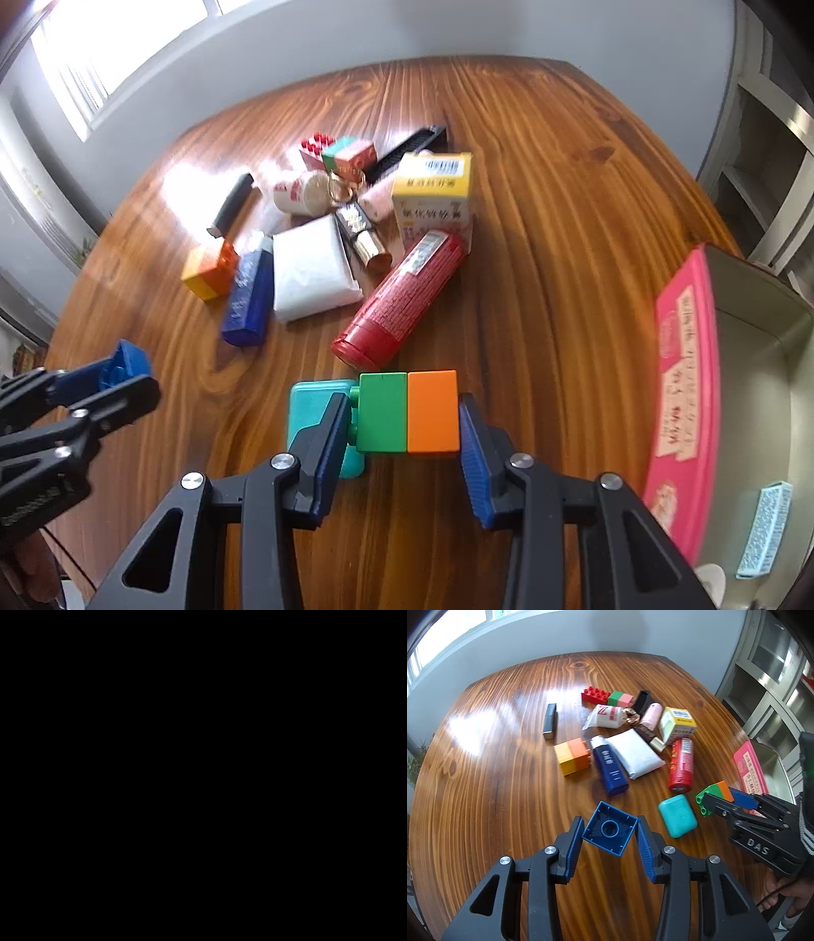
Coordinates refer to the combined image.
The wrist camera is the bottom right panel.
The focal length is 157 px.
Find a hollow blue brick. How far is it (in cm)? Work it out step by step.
Position in the image: (609, 829)
Endpoints: (600, 848), (620, 809)
Apparent size = sqrt((620 - 600)^2 + (848 - 809)^2) = 44 px
Real size: about 3.3 cm
Depth = focal length * real size / apparent size = 157 * 3.3 / 44 = 11.8 cm
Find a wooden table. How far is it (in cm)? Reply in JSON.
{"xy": [496, 788], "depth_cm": 19.4}
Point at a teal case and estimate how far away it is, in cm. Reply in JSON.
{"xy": [677, 816], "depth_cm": 17.8}
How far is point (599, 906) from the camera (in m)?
0.136
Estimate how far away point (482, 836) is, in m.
0.157
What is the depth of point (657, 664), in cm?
46.8
